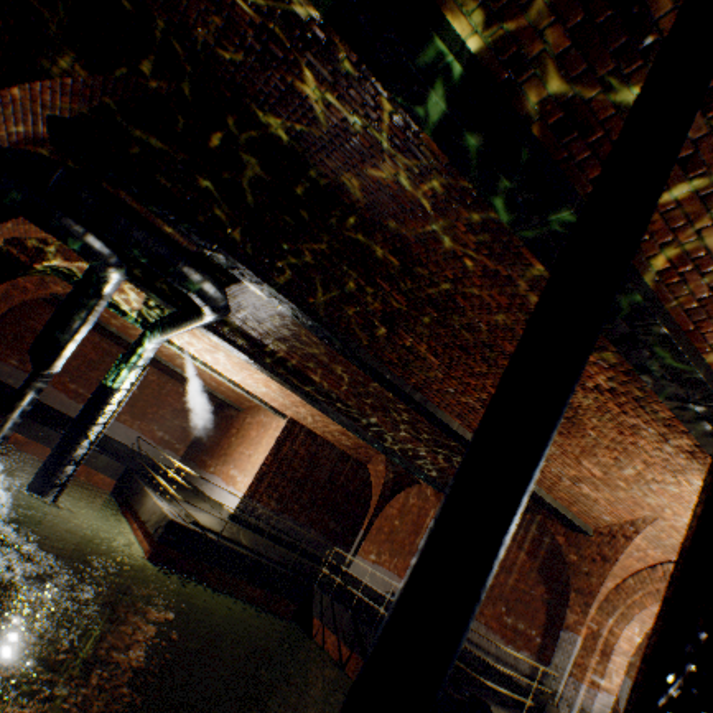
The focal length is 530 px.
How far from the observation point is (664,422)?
5.85m

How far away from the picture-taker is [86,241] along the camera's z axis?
9072 millimetres

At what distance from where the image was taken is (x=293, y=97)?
480cm

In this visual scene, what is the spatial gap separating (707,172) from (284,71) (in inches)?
128

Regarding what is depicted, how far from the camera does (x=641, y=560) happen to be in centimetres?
1077

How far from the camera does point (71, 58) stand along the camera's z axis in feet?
18.8

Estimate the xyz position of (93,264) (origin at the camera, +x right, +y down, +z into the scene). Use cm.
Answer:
(-447, -151, 944)

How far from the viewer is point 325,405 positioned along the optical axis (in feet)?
44.9

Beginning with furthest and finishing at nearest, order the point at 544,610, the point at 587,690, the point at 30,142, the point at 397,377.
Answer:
1. the point at 544,610
2. the point at 587,690
3. the point at 397,377
4. the point at 30,142

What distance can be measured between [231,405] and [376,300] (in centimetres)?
1682

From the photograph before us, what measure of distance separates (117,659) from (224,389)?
10.6 meters

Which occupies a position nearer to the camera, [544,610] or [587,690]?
[587,690]

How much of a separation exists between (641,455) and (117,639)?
43.9 feet

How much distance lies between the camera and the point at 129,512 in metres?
18.2

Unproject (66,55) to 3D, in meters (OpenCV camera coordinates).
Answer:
(-2.86, -2.95, 5.71)

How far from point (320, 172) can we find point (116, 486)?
68.8ft

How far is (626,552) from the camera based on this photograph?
10603 millimetres

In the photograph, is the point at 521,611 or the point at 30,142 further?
the point at 521,611

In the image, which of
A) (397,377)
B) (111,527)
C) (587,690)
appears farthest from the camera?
(111,527)

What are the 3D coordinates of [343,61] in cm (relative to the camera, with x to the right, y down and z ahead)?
(-8, -203, 390)

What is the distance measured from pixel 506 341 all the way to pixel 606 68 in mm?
3948

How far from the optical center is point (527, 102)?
3290 mm

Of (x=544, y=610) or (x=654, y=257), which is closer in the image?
(x=654, y=257)
